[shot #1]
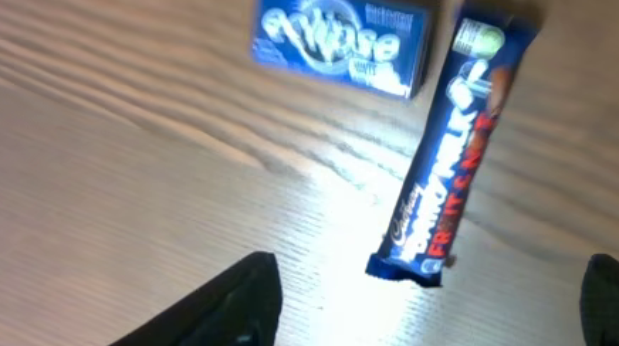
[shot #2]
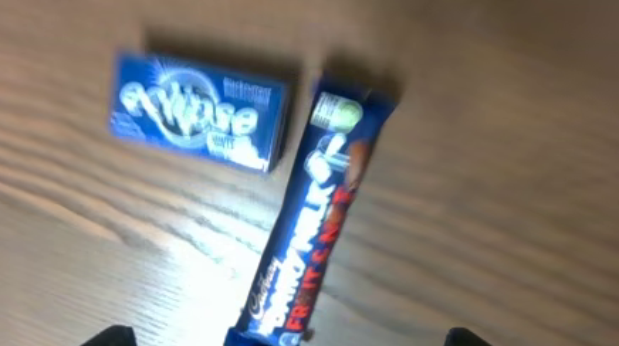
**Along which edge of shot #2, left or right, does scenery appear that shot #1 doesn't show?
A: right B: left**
A: right

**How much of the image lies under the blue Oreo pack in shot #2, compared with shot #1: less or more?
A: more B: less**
B: less

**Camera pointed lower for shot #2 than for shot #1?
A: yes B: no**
B: no

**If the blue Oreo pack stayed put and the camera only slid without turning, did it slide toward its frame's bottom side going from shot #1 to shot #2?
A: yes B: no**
B: no

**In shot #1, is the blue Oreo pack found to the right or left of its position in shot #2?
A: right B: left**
A: right

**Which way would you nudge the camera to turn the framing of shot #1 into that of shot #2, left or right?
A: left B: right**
B: right

